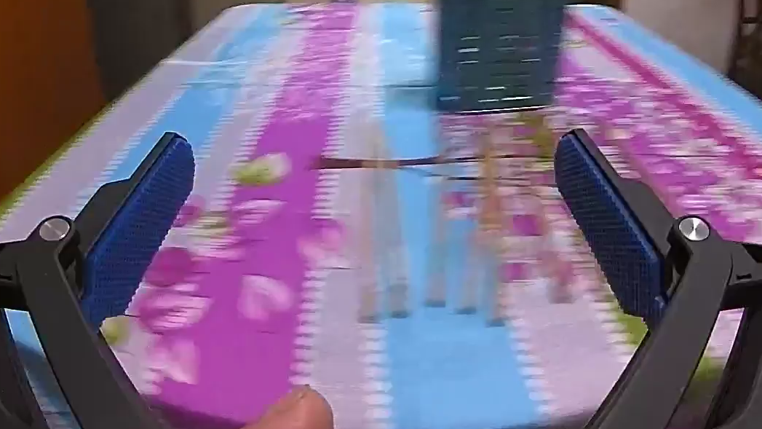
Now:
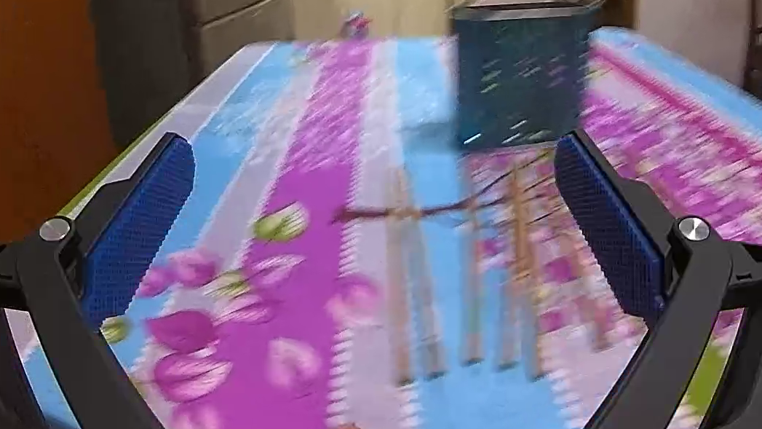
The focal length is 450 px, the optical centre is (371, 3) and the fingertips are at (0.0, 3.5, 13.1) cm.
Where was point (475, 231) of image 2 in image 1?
[445, 183]
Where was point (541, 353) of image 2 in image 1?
[501, 300]
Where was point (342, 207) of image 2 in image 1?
[320, 156]
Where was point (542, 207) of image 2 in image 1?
[512, 166]
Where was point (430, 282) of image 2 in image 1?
[399, 229]
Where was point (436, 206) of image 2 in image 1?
[410, 159]
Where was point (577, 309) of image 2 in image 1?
[539, 263]
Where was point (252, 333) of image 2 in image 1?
[228, 270]
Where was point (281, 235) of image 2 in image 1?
[261, 180]
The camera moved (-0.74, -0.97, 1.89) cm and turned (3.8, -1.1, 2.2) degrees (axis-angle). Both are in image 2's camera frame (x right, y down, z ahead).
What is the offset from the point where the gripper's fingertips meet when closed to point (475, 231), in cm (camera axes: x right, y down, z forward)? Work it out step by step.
Match in image 1: (445, 183)
Lens distortion: too large to triangulate
Depth by eye ≈ 29.9 cm
Right of the camera ≈ 7.8 cm
Down from the camera ≈ 17.1 cm
From the fingertips = (right, down, depth) − fingertips = (7.8, 17.1, 29.9) − (0.0, 3.5, 13.1) = (7.8, 13.6, 16.8) cm
Would the fingertips close on that exact spot? no
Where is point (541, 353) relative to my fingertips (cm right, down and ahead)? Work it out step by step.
Match in image 1: (501, 300)
Lens distortion: too large to triangulate
Depth by eye ≈ 17.8 cm
Right of the camera ≈ 9.4 cm
Down from the camera ≈ 19.3 cm
From the fingertips = (right, down, depth) − fingertips = (9.4, 19.3, 17.8) − (0.0, 3.5, 13.1) = (9.4, 15.8, 4.7) cm
Would the fingertips close on that exact spot? no
